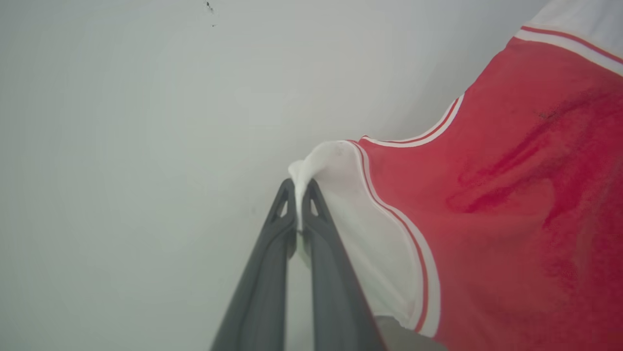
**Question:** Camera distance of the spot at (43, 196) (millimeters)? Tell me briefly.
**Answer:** I'd estimate 281 mm.

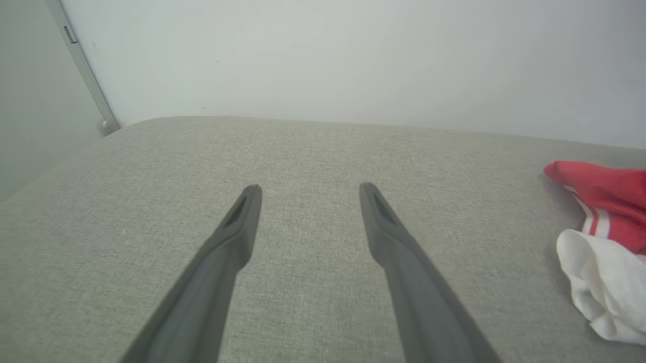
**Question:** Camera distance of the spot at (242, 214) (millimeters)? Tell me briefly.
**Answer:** I'd estimate 86 mm.

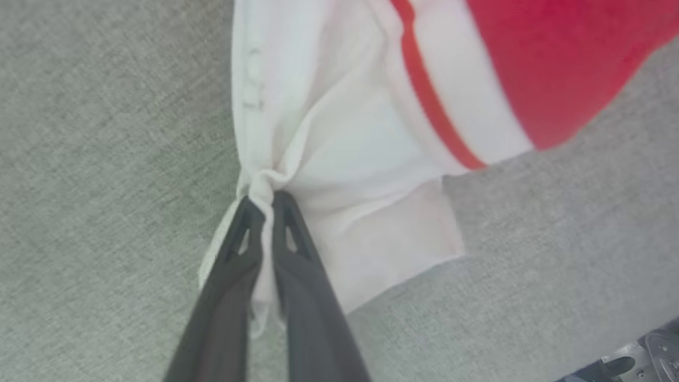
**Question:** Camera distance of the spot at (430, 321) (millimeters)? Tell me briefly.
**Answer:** I'd estimate 140 mm.

